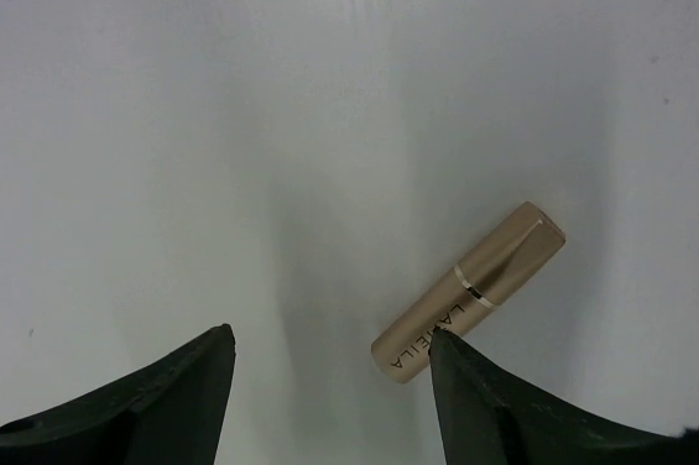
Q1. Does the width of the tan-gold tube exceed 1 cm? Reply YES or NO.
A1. YES

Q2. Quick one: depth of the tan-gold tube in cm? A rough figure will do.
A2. 16 cm

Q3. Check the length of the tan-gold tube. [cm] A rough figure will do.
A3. 8 cm

